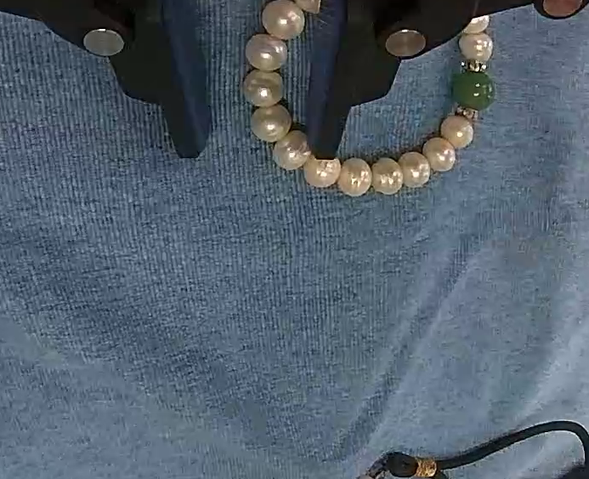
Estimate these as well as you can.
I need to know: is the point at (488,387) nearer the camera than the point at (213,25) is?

no

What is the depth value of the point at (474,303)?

7.0 inches

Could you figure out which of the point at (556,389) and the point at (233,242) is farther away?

the point at (556,389)

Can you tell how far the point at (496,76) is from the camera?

5.6 inches

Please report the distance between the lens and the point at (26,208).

4.5 inches

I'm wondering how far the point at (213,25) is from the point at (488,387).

6.7 inches

